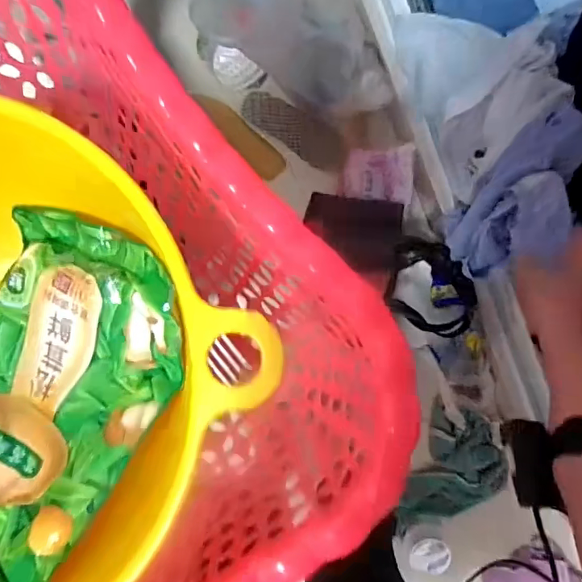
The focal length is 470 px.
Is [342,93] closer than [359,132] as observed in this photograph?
Yes

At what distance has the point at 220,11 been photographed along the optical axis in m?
0.715

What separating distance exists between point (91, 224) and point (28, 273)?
0.128 feet

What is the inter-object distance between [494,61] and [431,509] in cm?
79.8

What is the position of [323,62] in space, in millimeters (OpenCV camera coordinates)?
(54, -375, 770)

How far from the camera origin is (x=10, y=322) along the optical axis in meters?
0.229

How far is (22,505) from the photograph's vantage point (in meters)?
0.206

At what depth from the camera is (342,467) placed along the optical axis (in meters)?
0.179

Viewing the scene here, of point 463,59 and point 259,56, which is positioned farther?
point 259,56

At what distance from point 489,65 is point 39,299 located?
652 millimetres

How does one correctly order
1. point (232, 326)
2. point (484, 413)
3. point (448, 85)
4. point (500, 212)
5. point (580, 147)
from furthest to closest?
1. point (484, 413)
2. point (448, 85)
3. point (500, 212)
4. point (580, 147)
5. point (232, 326)

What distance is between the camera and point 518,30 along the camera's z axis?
2.047ft

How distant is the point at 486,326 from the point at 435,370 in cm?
18.5

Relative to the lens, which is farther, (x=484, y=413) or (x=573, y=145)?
(x=484, y=413)

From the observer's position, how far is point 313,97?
0.775 metres

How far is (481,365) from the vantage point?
2.826 ft

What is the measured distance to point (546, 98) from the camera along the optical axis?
596 millimetres

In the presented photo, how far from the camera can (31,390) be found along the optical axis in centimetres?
22.4

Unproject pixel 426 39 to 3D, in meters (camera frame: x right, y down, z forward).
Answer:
(0.196, -0.366, 0.683)

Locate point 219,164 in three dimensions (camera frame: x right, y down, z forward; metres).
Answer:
(-0.028, -0.049, 0.182)

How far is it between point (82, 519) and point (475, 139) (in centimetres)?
68.5

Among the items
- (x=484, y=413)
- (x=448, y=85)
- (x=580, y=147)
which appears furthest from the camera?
(x=484, y=413)

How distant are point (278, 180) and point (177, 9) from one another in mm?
348
